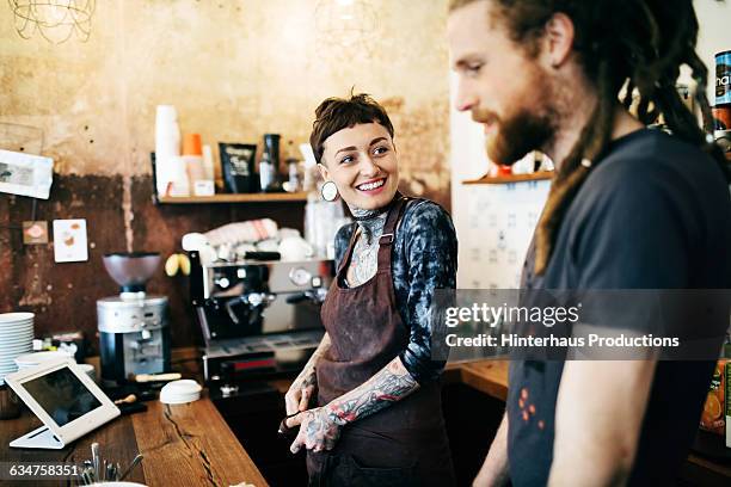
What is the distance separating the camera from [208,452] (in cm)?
175

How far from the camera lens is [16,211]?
9.04 ft

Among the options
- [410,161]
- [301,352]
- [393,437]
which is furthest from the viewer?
[410,161]

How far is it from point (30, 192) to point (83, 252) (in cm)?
35

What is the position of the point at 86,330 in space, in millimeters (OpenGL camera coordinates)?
(-1340, -416, -2908)

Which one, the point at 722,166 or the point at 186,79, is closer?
the point at 722,166

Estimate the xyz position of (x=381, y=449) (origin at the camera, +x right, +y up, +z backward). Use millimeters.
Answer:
(45, -578, -1697)

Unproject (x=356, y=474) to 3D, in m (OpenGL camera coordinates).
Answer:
(-0.03, -0.65, -1.71)

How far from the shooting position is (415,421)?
5.57ft

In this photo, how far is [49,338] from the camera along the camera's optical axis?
266cm

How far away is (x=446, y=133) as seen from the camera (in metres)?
3.60

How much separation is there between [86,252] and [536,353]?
2551 millimetres

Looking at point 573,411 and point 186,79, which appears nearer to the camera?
point 573,411

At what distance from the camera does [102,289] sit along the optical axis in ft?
9.60

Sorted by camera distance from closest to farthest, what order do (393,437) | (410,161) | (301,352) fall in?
(393,437), (301,352), (410,161)

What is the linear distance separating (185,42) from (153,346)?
4.96 ft

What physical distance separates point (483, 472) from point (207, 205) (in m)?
2.29

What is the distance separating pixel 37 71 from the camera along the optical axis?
277cm

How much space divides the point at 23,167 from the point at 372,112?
1.83 meters

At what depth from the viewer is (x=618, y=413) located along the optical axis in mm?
699

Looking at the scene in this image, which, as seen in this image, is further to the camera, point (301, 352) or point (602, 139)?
point (301, 352)

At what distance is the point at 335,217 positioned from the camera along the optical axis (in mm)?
3092

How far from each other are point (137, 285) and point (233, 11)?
4.90ft
